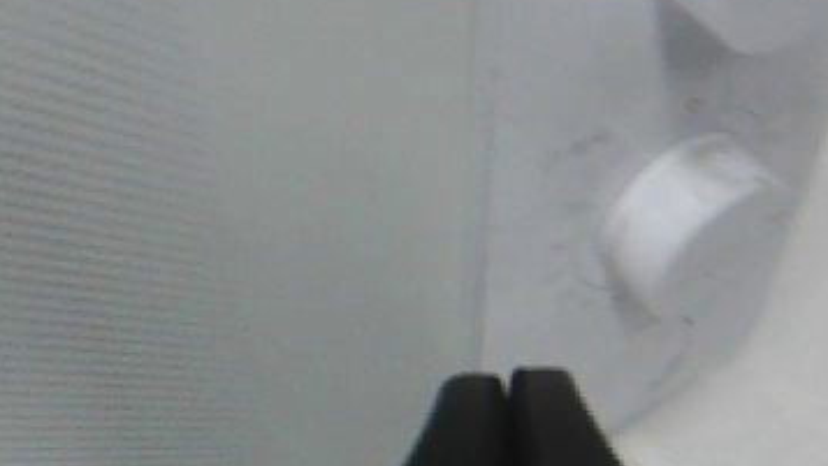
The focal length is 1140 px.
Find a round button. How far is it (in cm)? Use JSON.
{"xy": [694, 219], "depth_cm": 24.4}
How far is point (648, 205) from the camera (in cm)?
24.9
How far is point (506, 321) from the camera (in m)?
0.254
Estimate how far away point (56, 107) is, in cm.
14.9
